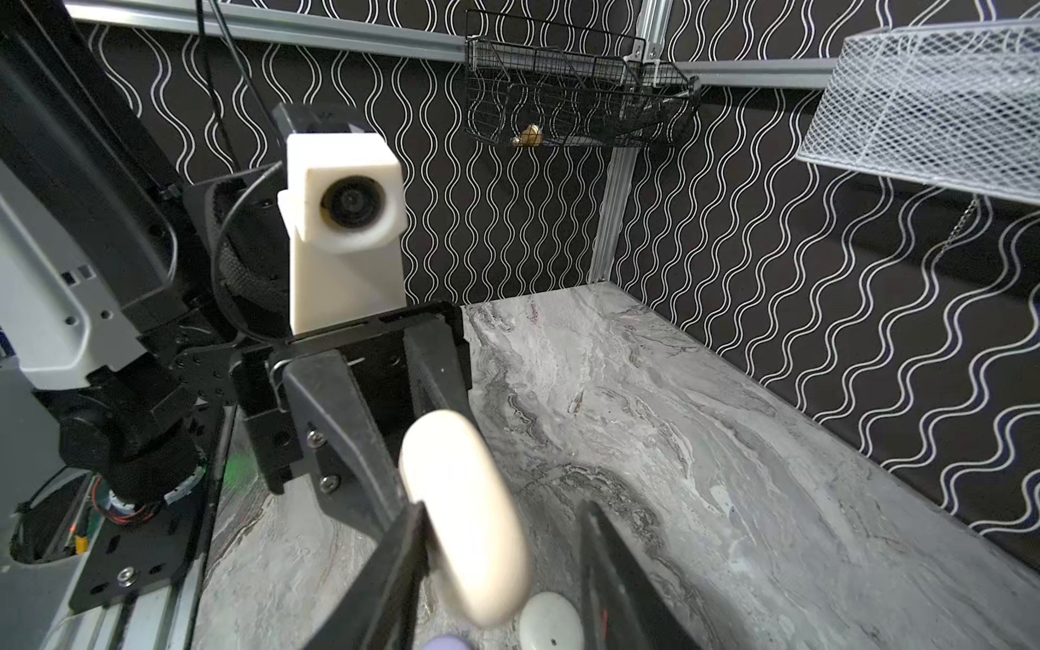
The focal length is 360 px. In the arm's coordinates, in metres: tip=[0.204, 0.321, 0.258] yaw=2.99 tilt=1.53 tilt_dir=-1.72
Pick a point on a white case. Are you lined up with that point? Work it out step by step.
White case: at (550, 622)
Spot straight below the gripper: (497, 522)
Gap right in the image ≈ 0.061 m
Gap up in the image ≈ 0.076 m, ignoring height (the point only appears below the landing spot because of the viewpoint)
Image right, in the arm's axes = (cos(yaw), sin(yaw)) = (cos(2.99), sin(2.99)) = (-0.989, 0.151)
Image up, in the arm's axes = (-sin(yaw), cos(yaw)) = (-0.151, -0.989)
Move = gap right × image right + gap up × image up = 0.061 × (-0.989, 0.151) + 0.076 × (-0.151, -0.989) = (-0.072, -0.066) m
Target = tip + move = (0.204, 0.321) + (-0.072, -0.066) = (0.132, 0.255) m
Distance to move = √((-0.072)² + (-0.066)²) = 0.098 m
Lined up (within 0.02 m)? 0.098 ≥ 0.02, so no
